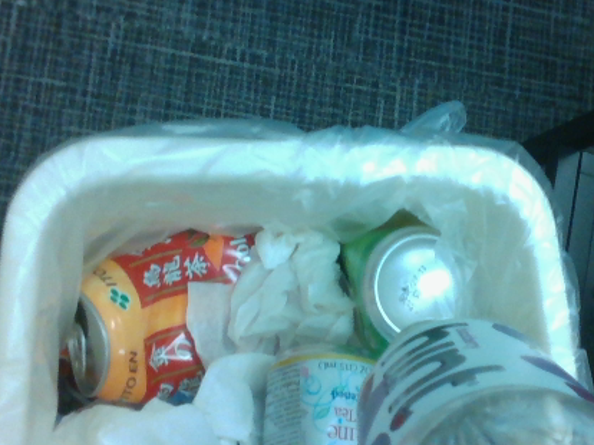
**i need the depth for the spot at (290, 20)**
The estimated depth of the spot at (290, 20) from the camera is 0.610 m.

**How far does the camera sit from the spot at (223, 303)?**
In camera coordinates, the spot at (223, 303) has a depth of 0.464 m.

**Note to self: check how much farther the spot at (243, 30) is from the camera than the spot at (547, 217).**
The spot at (243, 30) is more remote from the camera than the spot at (547, 217) by 0.224 m.

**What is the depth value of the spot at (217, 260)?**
Along the camera's viewing axis, the spot at (217, 260) is 0.465 m out.

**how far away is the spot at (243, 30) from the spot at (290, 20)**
In the real scene, the spot at (290, 20) and the spot at (243, 30) are separated by 0.035 m, point to point.

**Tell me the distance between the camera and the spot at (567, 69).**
The camera sees the spot at (567, 69) at a depth of 0.666 m.

